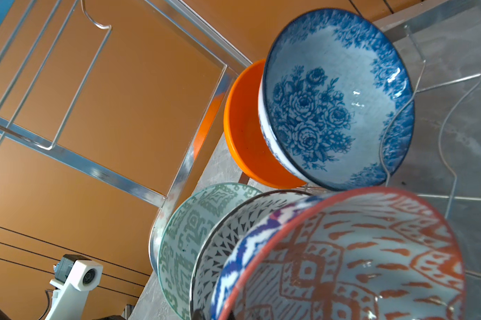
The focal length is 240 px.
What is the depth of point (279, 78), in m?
0.187
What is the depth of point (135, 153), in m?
0.625
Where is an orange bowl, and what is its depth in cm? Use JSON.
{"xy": [255, 159], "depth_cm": 21.0}
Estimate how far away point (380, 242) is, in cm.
11.5
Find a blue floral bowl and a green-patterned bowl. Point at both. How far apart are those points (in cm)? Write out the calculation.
Blue floral bowl: pixel (334, 92), depth ≈ 20.3 cm
Green-patterned bowl: pixel (203, 209), depth ≈ 22.8 cm
Gap in the image plane ≈ 15.0 cm
Depth gap = 22.8 - 20.3 = 2.5 cm
Distance = √(gap in the image plane² + depth gap²) = √(15.0² + 2.5²) = 15.2 cm
